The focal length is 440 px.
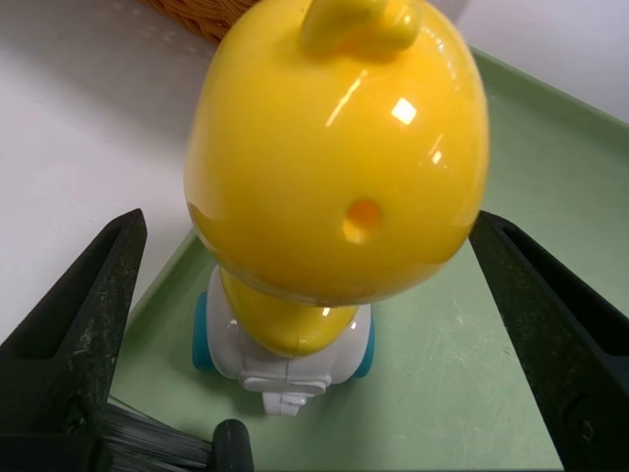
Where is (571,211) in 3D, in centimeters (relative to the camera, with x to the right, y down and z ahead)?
(10.8, -1.1, 19.5)

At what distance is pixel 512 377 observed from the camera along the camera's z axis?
0.164 meters

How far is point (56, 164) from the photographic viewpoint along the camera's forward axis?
0.565ft

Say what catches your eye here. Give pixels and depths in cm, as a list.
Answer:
- duck toy (336, 165): 5.8 cm

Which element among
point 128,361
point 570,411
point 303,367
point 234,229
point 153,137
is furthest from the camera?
point 153,137

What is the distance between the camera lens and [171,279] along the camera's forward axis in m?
0.158

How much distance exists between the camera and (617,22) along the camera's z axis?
0.242 meters

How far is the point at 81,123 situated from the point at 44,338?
0.453 ft

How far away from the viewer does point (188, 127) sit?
0.612ft

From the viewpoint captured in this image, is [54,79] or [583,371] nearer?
[583,371]

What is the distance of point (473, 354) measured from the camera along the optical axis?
0.543ft

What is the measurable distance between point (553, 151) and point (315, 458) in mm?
167

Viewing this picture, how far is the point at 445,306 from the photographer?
17.1cm

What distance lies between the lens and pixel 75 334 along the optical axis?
0.240 ft

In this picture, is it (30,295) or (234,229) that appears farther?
(30,295)

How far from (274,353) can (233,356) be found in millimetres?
12

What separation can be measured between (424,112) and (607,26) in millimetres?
245

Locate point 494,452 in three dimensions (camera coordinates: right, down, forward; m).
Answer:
(0.061, 0.074, 0.154)
